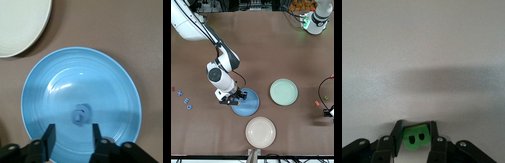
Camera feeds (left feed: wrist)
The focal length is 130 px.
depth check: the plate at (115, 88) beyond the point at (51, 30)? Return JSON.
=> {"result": false}
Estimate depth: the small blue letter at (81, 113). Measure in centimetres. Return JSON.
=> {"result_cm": 21.8}
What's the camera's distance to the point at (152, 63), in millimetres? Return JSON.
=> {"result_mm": 195}
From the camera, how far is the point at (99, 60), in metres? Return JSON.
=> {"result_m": 0.200}
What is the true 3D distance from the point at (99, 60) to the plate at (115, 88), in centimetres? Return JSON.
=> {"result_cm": 5.0}
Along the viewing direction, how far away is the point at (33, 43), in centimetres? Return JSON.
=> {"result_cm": 22.7}
